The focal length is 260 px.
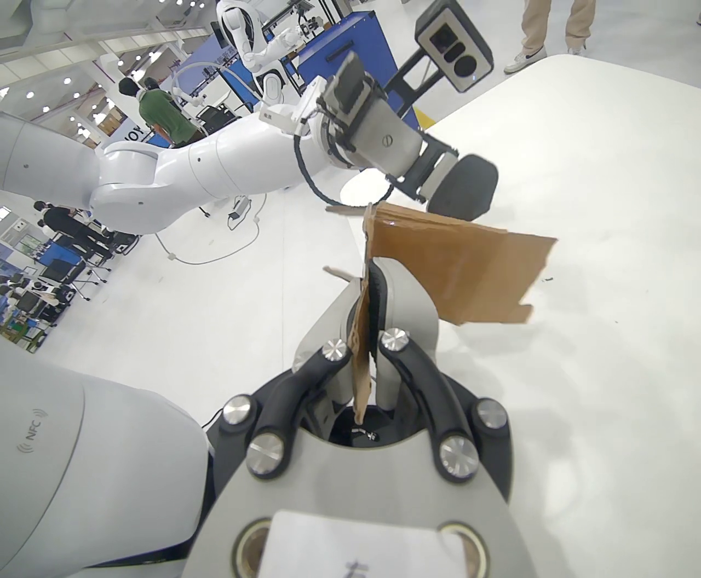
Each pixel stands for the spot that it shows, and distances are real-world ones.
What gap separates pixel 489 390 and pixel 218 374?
179.7cm

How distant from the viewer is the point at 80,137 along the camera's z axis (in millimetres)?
4396

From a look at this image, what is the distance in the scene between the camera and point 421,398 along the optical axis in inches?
2.80

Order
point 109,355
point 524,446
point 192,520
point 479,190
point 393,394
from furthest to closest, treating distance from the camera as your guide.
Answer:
point 109,355
point 192,520
point 524,446
point 479,190
point 393,394

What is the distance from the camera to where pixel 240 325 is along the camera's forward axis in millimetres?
1800

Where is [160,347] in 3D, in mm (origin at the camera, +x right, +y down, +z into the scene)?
(-1691, 653, 2136)

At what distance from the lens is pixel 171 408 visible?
1.116 feet

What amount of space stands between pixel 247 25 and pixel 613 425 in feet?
8.339

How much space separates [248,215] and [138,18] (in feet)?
17.212

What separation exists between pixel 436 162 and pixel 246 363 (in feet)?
5.513

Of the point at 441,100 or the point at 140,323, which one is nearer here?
the point at 441,100

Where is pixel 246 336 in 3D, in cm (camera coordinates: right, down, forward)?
(-73.8, 43.1, 171.0)

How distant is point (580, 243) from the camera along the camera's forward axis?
0.313 metres

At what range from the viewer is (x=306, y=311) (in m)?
1.568

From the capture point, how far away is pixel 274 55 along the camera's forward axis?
1.747 metres

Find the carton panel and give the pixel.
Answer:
(465,263)

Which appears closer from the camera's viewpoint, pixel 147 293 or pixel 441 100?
pixel 441 100

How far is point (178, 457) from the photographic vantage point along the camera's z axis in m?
0.296
